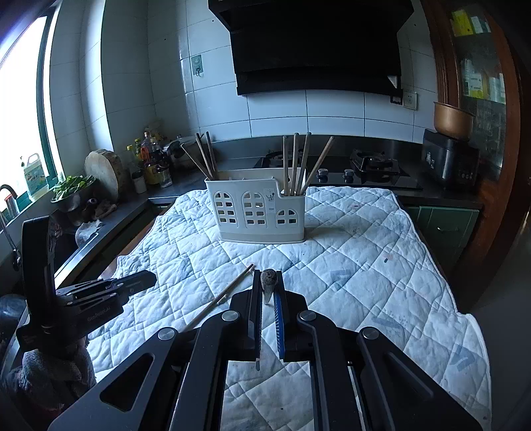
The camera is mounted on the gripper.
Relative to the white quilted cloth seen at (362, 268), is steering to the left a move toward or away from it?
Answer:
away from
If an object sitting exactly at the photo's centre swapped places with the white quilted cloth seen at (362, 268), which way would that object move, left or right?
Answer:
right
